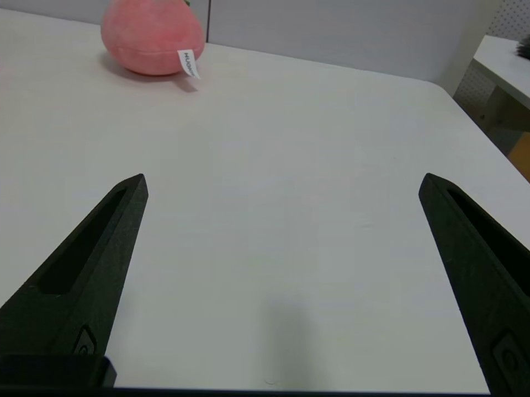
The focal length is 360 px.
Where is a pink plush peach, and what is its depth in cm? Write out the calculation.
Position in the image: (151, 28)
Edge pixels: (101, 37), (203, 37)
Apparent span = 203 − 101 = 102 px
Actual span ≈ 11.9 cm
Depth = focal length × actual span / apparent span = 360 × 11.9 / 102 = 42.0 cm
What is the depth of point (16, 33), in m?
0.502
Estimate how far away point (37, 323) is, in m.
0.066
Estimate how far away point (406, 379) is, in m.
0.190
